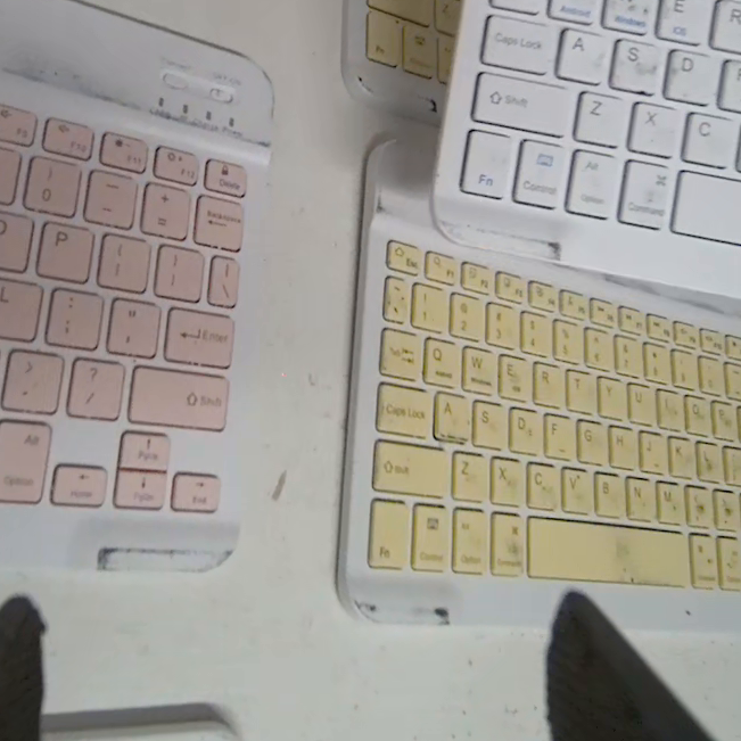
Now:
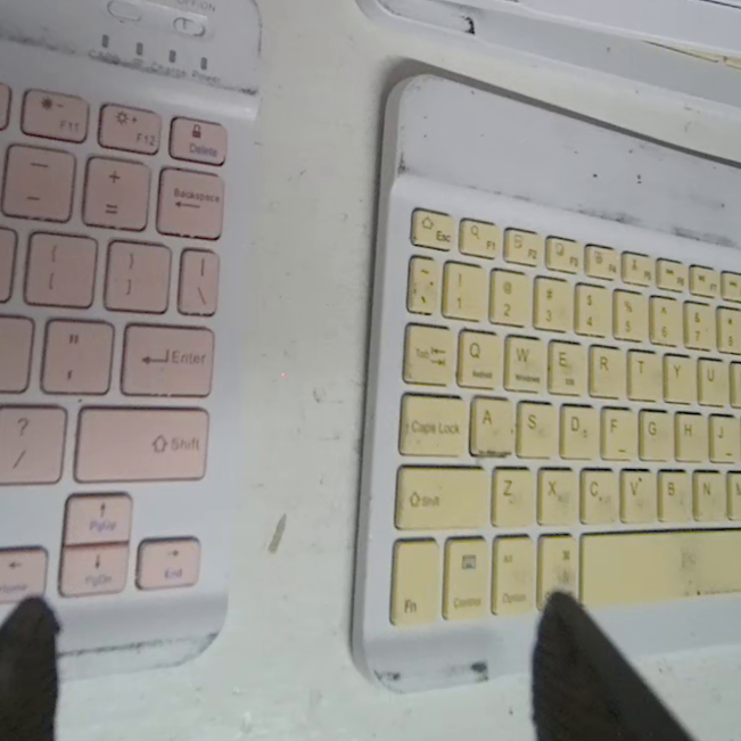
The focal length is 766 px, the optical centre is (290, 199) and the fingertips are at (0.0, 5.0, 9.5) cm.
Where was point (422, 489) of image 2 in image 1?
[394, 460]
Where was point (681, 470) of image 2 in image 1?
[614, 474]
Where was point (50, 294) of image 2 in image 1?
[116, 280]
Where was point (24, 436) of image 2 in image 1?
[93, 382]
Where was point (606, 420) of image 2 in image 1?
[548, 424]
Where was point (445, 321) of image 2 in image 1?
[413, 329]
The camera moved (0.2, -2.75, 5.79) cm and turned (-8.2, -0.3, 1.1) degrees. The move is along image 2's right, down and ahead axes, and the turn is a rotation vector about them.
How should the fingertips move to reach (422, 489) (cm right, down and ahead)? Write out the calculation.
In image 1: (394, 460)
Lens distortion: small
Without the rotation = (394, 460) rotated by (8.2, 0.3, -1.1) degrees = (398, 341)
Disparity in y = 341 − 489 = -148 px
Pixels from centre = 341 − 199 = 142 px
Depth = (focal length × move down − pixels from centre × move ahead) ÷ disparity = (766 × (-2.75) − 142 × 5.79) ÷ (-148) = (-2106.5 − 822.18) ÷ (-148) = -2928.68 ÷ (-148) = 19.8 cm
Right of the camera ≈ 3.4 cm
Down from the camera ≈ 7.0 cm
From the fingertips = (right, down, depth) − fingertips = (3.4, 7.0, 19.8) − (0.0, 5.0, 9.5) = (3.4, 2.0, 10.3) cm
Would closing now pinch that exact spot? no
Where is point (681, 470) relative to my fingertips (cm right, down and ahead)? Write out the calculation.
In image 1: (614, 474)
Lens distortion: small
Without the rotation = (614, 474) rotated by (8.2, 0.3, -1.1) degrees = (610, 350)
Disparity in y = 350 − 470 = -120 px
Pixels from centre = 350 − 199 = 151 px
Depth = (focal length × move down − pixels from centre × move ahead) ÷ disparity = (766 × (-2.75) − 151 × 5.79) ÷ (-120) = (-2106.5 − 874.29) ÷ (-120) = -2980.79 ÷ (-120) = 24.8 cm
Right of the camera ≈ 12.7 cm
Down from the camera ≈ 8.3 cm
From the fingertips = (right, down, depth) − fingertips = (12.7, 8.3, 24.8) − (0.0, 5.0, 9.5) = (12.7, 3.3, 15.3) cm
Would closing now pinch that exact spot? no
